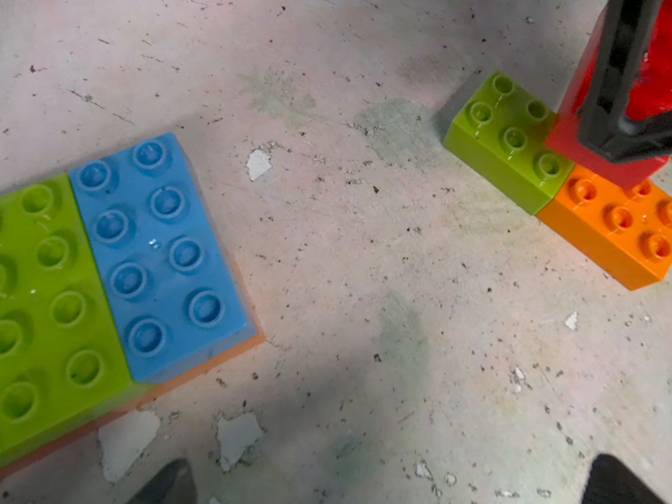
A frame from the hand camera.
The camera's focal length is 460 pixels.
aim check on the green brick at (499, 128), tolerance 3 cm
No.
Give the along-axis distance from the fingertip plane to the green brick at (499, 128). Measure in centimetres.
About 10.9 cm.
Relative to the gripper, where exactly is the orange brick at (627, 228): left/right, above/below, ahead/behind? Measure in centimetres.
To get to the orange brick at (627, 228): 8.7 cm right, 0.3 cm up and 8.4 cm forward.
